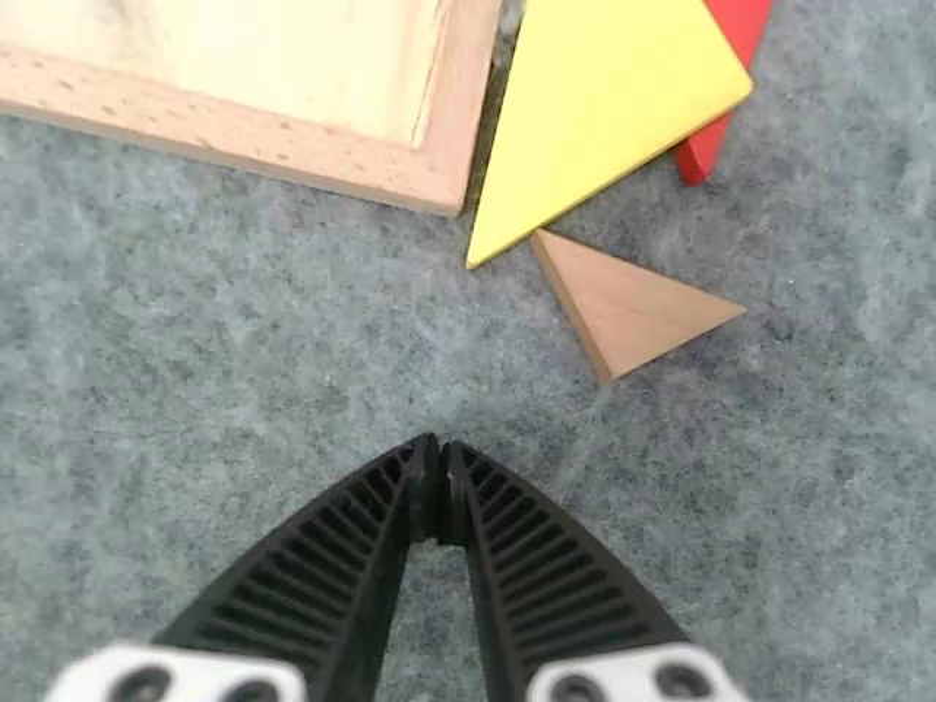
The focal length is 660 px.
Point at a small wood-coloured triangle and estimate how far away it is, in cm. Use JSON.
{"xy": [636, 310], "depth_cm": 13.8}
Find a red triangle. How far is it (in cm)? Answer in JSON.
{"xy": [717, 138], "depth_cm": 14.5}
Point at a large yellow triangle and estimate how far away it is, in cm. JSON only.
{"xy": [606, 88], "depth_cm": 13.6}
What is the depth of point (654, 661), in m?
0.075
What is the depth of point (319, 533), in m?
0.099
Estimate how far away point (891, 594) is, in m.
0.154
